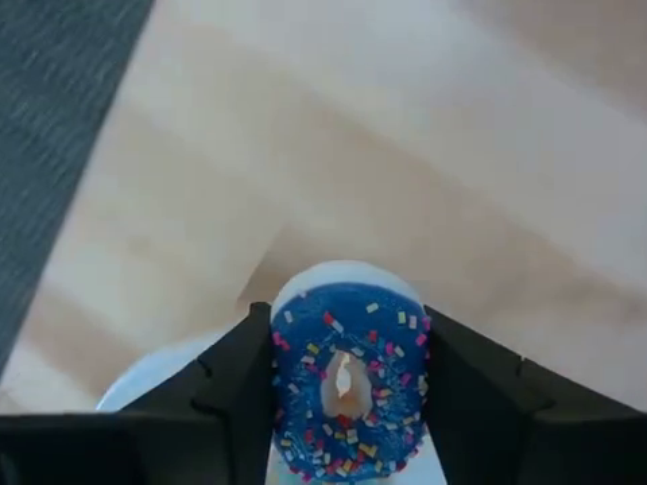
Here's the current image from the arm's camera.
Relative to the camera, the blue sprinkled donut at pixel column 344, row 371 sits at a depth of 8.9cm.
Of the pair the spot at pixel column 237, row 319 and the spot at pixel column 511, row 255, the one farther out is the spot at pixel column 237, row 319.
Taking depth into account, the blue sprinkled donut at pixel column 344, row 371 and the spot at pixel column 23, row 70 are 18.3cm apart.
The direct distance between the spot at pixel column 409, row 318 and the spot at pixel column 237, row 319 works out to 11.0cm.
